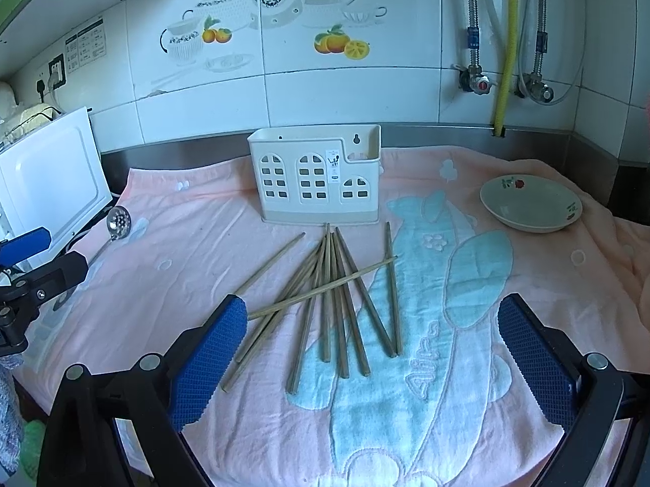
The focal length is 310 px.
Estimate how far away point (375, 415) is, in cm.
22.3
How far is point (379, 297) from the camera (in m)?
0.35
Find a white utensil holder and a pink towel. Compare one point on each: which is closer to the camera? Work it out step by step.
White utensil holder: pixel (315, 173), depth ~ 43.6 cm
Pink towel: pixel (282, 457), depth ~ 18.4 cm
Compare the depths: 18.4 < 43.6
Closer to the camera: pink towel
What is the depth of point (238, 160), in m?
0.56
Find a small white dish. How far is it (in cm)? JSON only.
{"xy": [536, 205], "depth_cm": 49.4}
